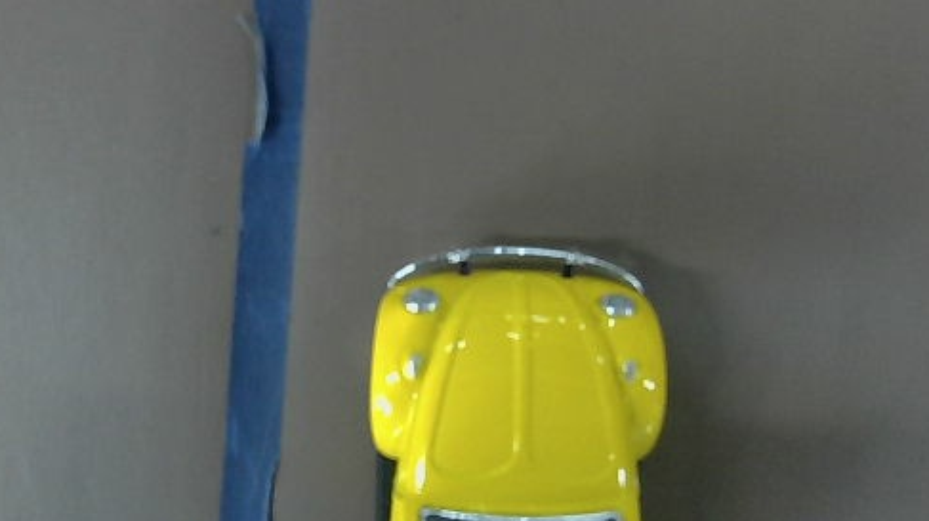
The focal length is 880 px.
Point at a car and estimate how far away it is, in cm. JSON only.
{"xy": [519, 361], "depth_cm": 13.7}
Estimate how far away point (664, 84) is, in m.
0.160
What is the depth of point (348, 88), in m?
0.159
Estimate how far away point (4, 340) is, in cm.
16.2
